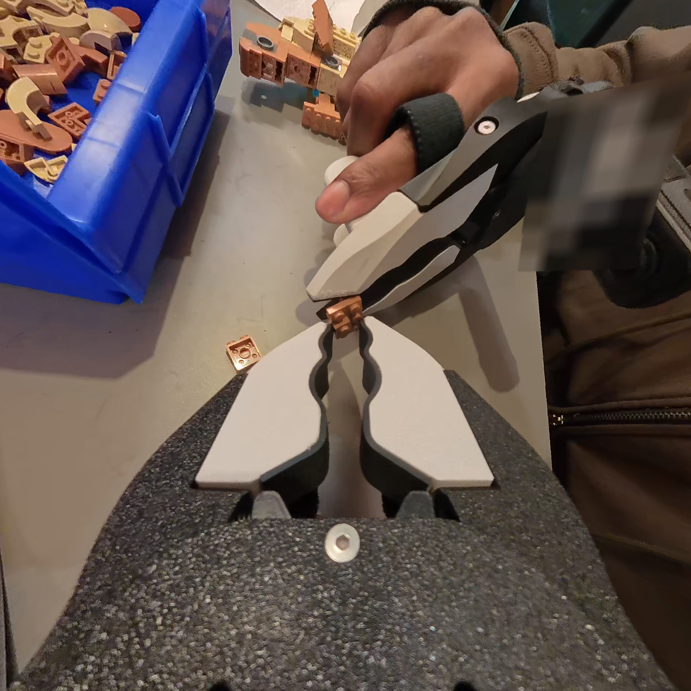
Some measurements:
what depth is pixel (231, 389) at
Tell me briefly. 8.8 centimeters or so.
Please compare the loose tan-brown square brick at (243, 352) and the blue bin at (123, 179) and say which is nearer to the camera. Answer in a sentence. It's the blue bin.
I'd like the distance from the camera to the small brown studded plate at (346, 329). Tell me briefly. 13.4 centimeters from the camera.
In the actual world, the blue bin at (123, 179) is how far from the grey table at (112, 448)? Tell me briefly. approx 12.0 centimeters
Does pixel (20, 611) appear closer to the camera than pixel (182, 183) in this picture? Yes
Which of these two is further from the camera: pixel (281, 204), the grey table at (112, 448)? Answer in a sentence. Pixel (281, 204) sits farther back.
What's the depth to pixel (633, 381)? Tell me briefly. 20.4 centimeters, roughly.
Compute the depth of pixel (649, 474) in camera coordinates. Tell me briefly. Around 18.2 centimeters.
